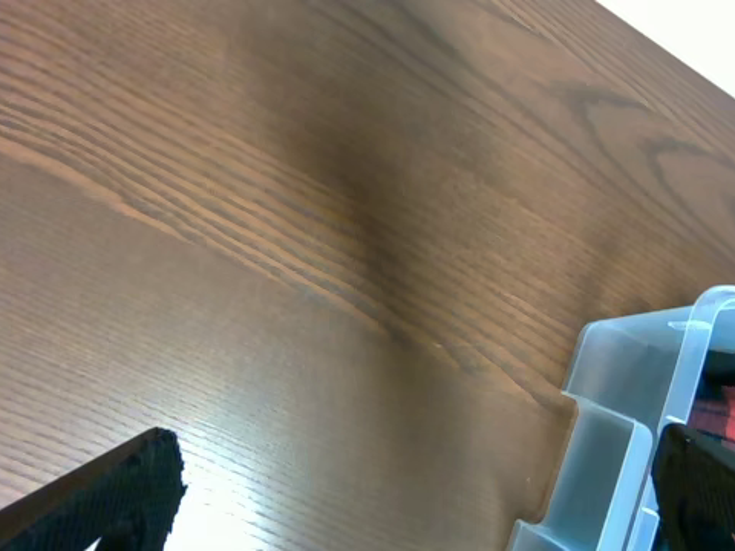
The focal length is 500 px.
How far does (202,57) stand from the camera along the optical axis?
361 mm

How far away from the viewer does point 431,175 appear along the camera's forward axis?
1.275 feet

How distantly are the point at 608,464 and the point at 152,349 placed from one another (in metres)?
0.34

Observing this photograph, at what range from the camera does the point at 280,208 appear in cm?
36.2

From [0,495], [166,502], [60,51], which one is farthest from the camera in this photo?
[60,51]

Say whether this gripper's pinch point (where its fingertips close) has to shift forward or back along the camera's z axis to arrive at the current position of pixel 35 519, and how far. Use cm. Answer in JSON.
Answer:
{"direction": "back", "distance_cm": 2.7}

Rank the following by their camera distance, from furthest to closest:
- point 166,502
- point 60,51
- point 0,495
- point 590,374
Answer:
point 590,374 > point 60,51 > point 0,495 > point 166,502

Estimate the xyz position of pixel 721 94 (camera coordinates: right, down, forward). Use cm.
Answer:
(34.8, -17.8, 45.8)

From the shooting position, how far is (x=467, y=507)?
0.37 meters

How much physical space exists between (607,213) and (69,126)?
1.358 ft

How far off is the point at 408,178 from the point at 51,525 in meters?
0.34

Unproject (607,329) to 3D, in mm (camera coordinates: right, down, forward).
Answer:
(196, 44, 392)

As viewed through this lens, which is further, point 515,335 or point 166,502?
point 515,335

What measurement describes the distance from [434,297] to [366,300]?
53 mm

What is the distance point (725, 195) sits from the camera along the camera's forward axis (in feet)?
1.47

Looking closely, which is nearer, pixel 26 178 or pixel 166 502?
pixel 166 502

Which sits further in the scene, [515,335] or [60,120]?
[515,335]

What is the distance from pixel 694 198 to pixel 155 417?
0.48 m

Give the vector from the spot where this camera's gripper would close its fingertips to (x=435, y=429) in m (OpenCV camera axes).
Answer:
(0.045, 0.082, 0.276)

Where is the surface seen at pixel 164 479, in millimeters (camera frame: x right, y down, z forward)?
(-38, 39, 97)

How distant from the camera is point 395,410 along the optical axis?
0.37m

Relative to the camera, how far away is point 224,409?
13.47 inches

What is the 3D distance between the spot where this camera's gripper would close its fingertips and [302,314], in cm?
26.8

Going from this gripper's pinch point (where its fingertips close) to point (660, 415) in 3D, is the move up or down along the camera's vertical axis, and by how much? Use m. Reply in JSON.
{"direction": "down", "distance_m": 0.053}

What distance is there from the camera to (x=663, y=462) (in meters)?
0.08

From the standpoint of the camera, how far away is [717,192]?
446 millimetres

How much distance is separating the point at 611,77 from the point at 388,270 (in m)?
0.28
